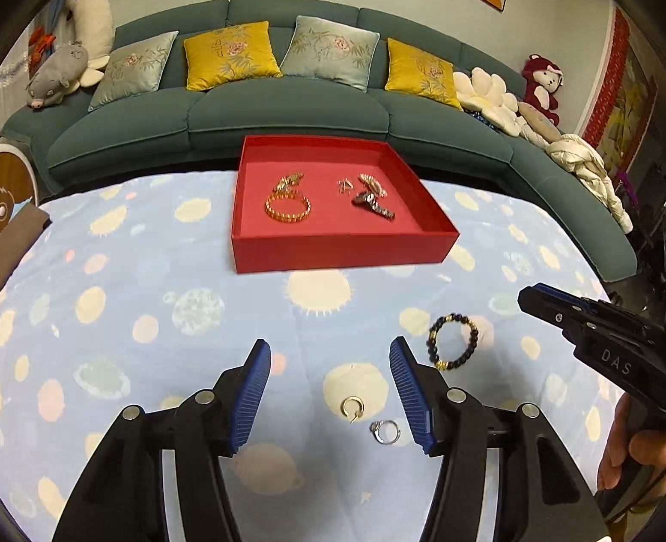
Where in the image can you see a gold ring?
[351, 408]

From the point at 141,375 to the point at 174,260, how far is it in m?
0.127

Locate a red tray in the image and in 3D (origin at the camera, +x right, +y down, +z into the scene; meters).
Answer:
(342, 252), at (0.009, -0.018, 0.256)

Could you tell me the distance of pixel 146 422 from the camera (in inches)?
2.31

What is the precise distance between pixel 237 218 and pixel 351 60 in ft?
3.722

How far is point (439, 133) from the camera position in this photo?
0.877 metres

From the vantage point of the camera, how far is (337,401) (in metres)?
0.188

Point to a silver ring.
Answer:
(385, 431)

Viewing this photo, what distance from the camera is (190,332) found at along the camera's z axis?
0.665ft

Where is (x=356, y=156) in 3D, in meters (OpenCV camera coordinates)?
(0.040, -0.195, 0.424)

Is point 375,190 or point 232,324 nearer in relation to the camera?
point 232,324

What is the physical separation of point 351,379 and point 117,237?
1.051ft

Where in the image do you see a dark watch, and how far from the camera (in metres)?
(372,203), 0.342 metres

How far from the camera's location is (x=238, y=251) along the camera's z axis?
225 millimetres

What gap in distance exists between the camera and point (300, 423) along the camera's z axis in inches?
6.77

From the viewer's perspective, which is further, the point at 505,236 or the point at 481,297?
the point at 505,236

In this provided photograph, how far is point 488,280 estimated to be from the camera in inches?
12.05

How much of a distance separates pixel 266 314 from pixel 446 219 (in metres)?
0.227

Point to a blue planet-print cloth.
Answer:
(158,334)

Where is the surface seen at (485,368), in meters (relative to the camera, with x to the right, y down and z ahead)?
(0.152, 0.096, 0.220)

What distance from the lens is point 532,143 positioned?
1210mm

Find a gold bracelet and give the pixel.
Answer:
(288,208)

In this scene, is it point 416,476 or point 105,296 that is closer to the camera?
point 416,476
